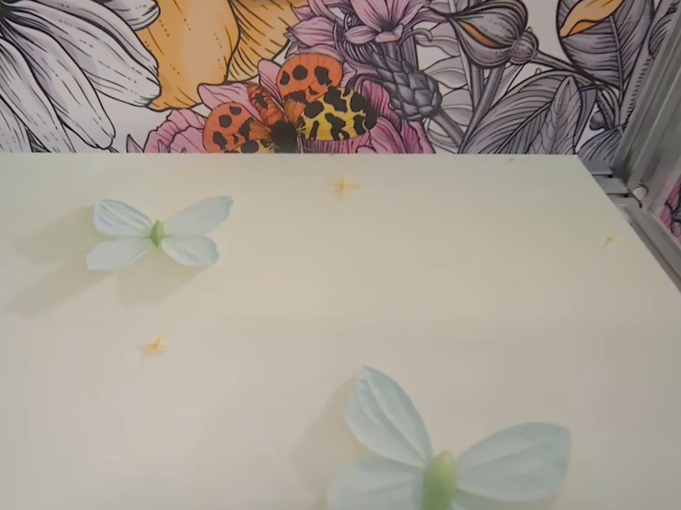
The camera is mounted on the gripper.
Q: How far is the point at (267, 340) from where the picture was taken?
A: I'd say 26.0cm.
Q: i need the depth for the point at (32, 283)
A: Around 28.7cm.
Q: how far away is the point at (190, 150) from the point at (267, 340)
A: It comes to 23.3cm.
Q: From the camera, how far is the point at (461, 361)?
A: Roughly 25.9cm.
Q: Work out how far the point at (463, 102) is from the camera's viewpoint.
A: Roughly 42.9cm from the viewpoint.
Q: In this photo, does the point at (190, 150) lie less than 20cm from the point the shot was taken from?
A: No
